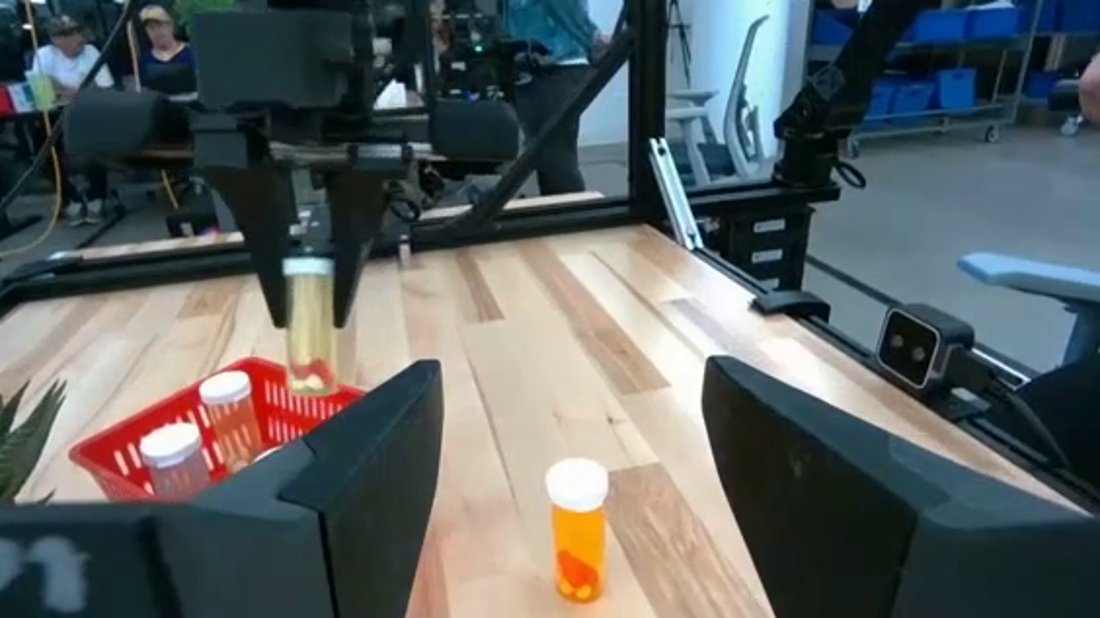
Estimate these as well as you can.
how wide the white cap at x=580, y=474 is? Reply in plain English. I'd say 2.6cm.
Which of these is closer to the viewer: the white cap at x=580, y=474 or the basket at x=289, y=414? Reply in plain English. That would be the white cap.
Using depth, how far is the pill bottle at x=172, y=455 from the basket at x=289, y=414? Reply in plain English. Approximately 9.8cm.
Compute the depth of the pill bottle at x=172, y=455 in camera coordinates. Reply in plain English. Somewhere near 29.6cm.
